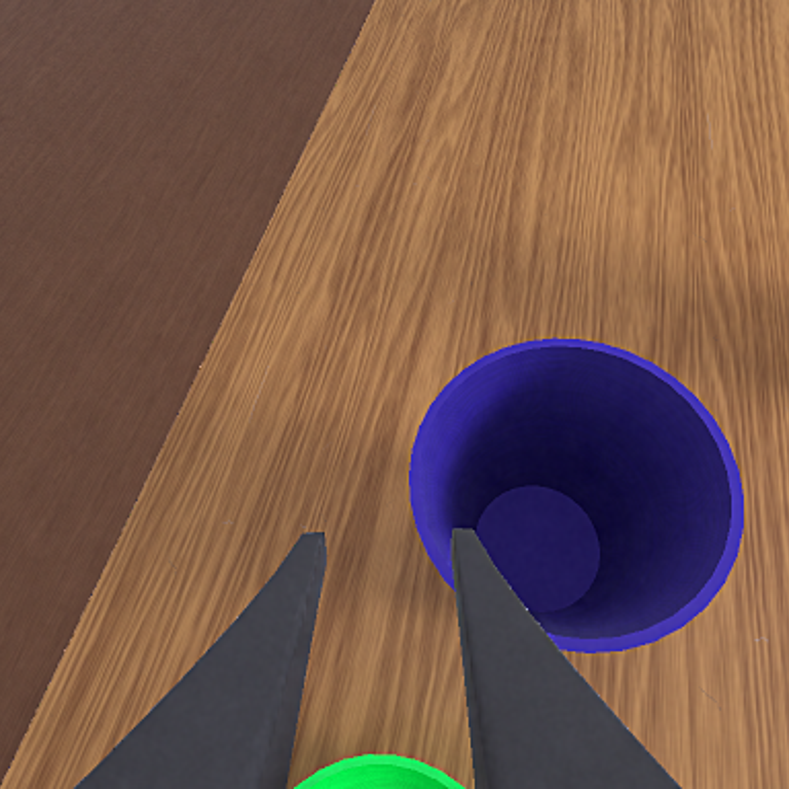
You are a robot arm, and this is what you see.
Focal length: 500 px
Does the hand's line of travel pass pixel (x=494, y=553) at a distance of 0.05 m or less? nope
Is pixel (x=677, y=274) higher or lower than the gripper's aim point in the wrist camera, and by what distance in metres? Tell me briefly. A correction of 0.004 m up.
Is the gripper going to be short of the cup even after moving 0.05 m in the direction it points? yep
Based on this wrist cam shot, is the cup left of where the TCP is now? nope
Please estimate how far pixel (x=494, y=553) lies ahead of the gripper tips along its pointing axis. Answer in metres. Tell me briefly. 0.105 m from the fingertips.
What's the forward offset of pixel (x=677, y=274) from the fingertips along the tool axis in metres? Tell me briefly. Pixel (x=677, y=274) is 0.221 m ahead.
